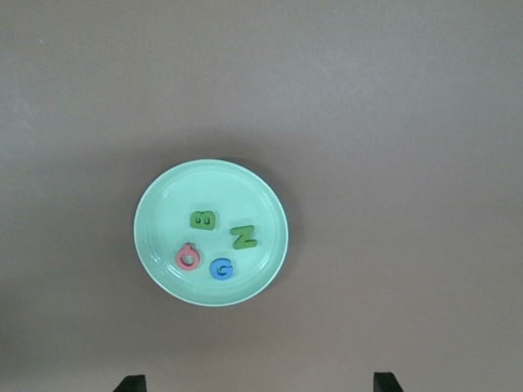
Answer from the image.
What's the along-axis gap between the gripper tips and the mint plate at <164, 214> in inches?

Around 14.0 in

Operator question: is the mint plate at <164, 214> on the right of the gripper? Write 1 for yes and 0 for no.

0

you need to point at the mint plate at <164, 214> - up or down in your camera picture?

Up

